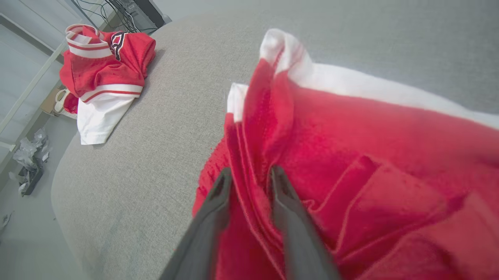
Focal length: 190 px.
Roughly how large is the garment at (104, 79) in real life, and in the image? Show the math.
Actual size ≈ 17.4 cm
Edges: (95, 143), (111, 32)
Apparent size = √((111 − 95)² + (143 − 32)²) = 112 px
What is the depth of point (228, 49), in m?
0.24
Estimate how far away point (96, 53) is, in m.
0.24
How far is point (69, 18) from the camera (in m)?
1.43
